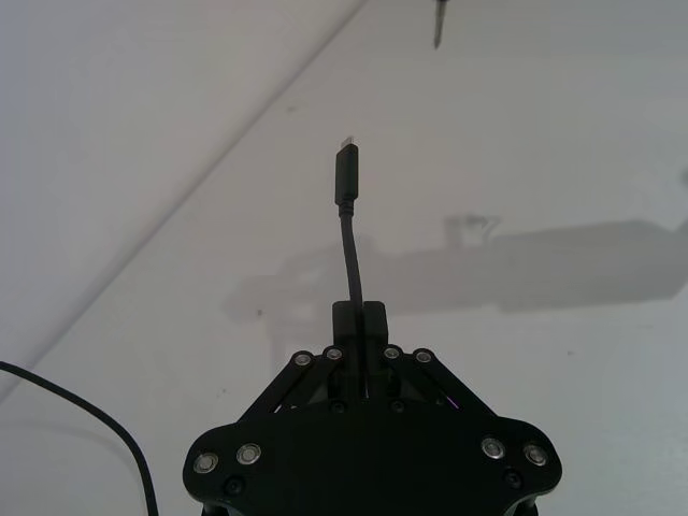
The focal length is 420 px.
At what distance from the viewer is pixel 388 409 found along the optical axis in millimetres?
114

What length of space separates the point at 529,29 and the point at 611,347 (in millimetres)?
490

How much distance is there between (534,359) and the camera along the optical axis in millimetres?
262

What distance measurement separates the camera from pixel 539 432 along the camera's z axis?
0.106 metres

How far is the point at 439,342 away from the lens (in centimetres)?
28.2

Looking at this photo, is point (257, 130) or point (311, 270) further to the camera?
point (257, 130)

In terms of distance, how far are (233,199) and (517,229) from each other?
267mm

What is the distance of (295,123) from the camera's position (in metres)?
0.500

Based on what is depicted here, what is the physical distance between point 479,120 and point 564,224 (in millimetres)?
166

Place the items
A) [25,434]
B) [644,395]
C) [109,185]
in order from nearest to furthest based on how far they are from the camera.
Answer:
[644,395] < [25,434] < [109,185]

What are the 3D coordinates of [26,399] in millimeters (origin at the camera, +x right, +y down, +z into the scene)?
(-241, 107, 319)

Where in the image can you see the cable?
[346, 209]

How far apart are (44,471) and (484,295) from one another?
0.322 meters

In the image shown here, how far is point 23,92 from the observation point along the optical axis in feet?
0.957

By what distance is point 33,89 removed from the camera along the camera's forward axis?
29.7 cm

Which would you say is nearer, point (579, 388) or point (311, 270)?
point (579, 388)

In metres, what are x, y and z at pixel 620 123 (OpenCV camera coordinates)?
(0.267, -0.131, 0.402)

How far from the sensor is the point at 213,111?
1.508ft
